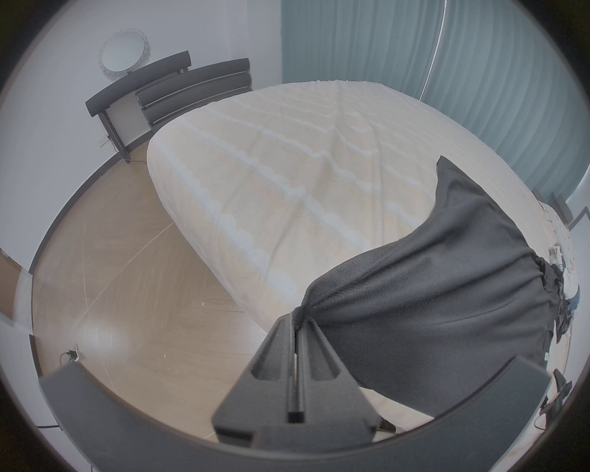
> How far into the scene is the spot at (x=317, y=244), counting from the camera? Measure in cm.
I'd estimate 14.1cm.
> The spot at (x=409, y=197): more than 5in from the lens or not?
yes
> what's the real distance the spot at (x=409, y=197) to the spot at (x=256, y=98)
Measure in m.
roughly 0.465m
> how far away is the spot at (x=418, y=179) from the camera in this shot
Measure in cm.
It's roughly 19.7cm from the lens.
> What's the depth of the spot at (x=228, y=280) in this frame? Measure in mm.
It's 160mm away.
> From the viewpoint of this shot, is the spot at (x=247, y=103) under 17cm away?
no
